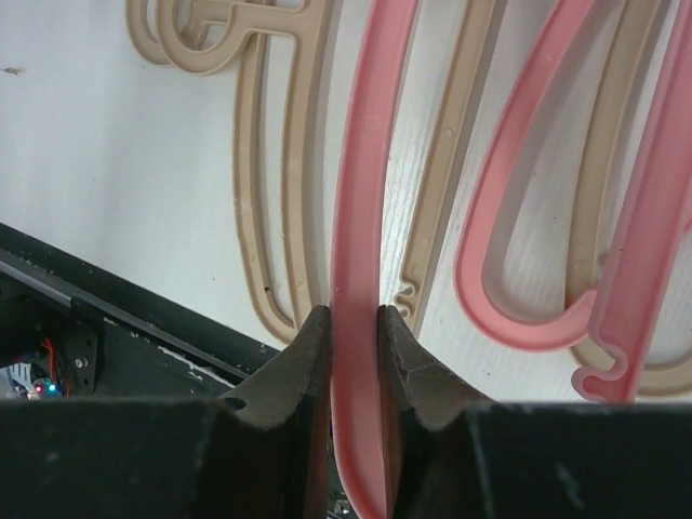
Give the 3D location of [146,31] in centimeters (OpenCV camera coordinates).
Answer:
(-14.9, -17.0, 35.2)

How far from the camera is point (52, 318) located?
1.458ft

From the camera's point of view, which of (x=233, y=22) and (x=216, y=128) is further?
(x=216, y=128)

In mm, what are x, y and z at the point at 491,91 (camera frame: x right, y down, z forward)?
(78, -89, 246)

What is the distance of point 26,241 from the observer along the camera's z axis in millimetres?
475

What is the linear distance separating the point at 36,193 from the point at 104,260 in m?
0.107

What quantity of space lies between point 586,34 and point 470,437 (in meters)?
0.247

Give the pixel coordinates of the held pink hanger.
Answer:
(364, 162)

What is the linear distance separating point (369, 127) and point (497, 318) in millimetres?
162

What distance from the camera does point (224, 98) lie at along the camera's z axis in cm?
32.8

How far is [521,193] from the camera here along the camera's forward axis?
0.246 meters

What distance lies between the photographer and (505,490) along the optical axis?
31 millimetres

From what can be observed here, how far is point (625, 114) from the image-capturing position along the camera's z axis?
22.0cm

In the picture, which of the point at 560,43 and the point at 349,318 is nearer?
the point at 349,318

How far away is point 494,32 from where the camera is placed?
24.0 centimetres

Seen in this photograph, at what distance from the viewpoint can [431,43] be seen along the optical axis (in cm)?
25.6

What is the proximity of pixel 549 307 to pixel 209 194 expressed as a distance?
0.801 feet

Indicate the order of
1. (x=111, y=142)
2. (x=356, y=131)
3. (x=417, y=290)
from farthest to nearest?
(x=111, y=142) > (x=417, y=290) > (x=356, y=131)
